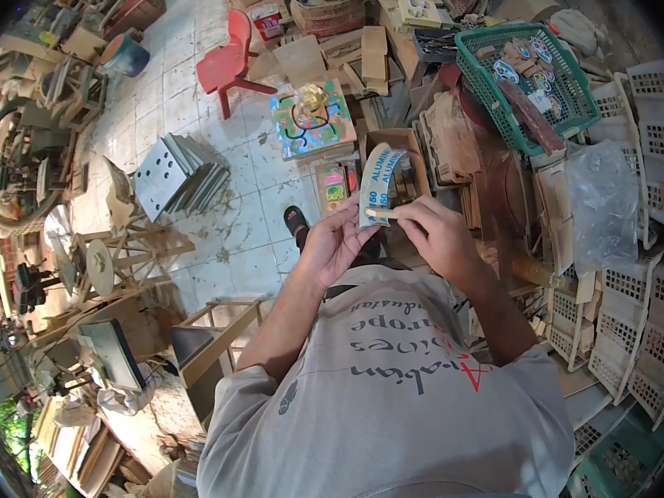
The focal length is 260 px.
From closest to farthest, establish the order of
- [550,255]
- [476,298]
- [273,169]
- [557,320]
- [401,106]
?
[476,298], [550,255], [557,320], [401,106], [273,169]

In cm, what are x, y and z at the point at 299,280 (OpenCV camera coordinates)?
(-4.3, 4.1, 34.2)

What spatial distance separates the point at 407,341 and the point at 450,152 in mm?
725

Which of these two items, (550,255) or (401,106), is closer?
(550,255)

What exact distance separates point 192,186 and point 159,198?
0.190 metres

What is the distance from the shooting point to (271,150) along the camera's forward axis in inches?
51.61

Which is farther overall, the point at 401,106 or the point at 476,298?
the point at 401,106

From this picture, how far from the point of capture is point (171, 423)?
160.8 centimetres

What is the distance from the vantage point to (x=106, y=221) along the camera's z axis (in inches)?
55.31

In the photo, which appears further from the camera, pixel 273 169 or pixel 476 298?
pixel 273 169

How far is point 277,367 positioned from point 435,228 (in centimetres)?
28.3

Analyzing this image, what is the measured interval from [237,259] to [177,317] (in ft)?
2.058

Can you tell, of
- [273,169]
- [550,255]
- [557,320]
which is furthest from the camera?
[273,169]

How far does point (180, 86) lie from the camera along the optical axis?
1.306 metres

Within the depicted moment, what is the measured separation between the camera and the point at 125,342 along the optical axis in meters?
0.777

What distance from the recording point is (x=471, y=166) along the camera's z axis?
29.24 inches

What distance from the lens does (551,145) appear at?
0.859ft

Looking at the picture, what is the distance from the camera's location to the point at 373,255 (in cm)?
123.9

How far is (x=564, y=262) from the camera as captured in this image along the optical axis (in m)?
0.352

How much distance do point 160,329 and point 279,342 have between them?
1.549 metres

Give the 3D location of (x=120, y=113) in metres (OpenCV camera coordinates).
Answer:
(-1.695, -1.112, 1.333)

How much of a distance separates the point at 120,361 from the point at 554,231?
4.864ft

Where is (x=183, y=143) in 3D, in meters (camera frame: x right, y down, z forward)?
(-0.755, -0.540, 1.079)
